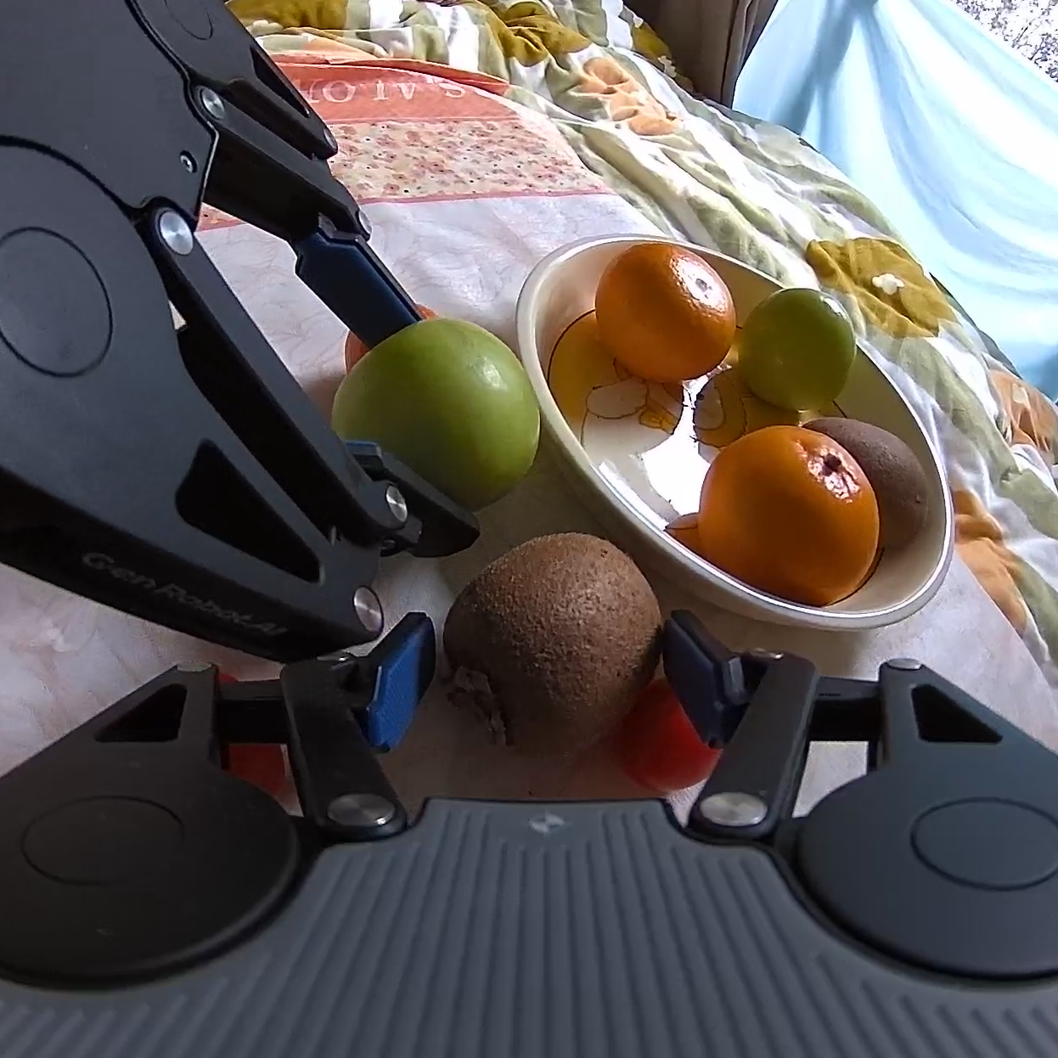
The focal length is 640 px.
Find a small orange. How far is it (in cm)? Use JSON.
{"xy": [664, 308], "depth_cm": 22.8}
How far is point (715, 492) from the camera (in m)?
0.193
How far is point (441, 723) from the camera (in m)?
0.155
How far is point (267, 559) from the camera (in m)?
0.079
